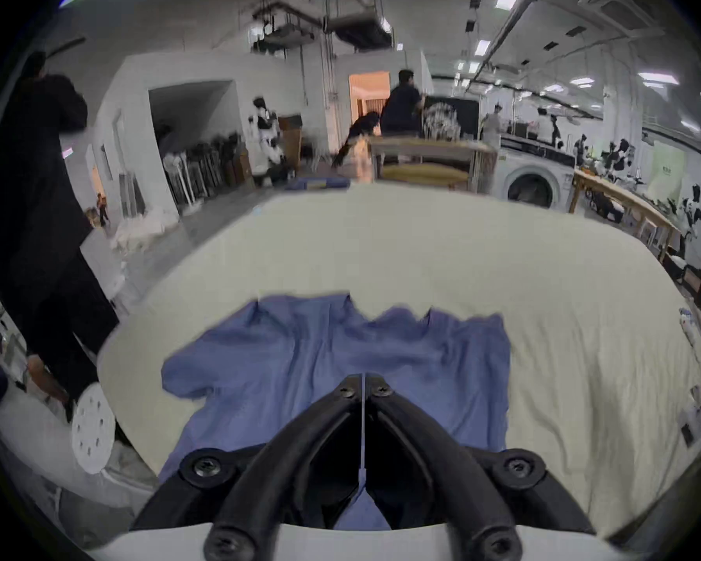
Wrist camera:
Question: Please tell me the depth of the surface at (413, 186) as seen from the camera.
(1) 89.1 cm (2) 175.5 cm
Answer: 1

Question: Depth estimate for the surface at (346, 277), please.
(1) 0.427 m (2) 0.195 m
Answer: 1

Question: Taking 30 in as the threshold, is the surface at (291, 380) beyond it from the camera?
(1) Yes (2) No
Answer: 2

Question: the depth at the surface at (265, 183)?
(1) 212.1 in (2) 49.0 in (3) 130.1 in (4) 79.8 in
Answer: 3

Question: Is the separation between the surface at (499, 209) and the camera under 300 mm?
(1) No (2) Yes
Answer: 1

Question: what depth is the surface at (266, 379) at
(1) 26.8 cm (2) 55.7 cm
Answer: 1

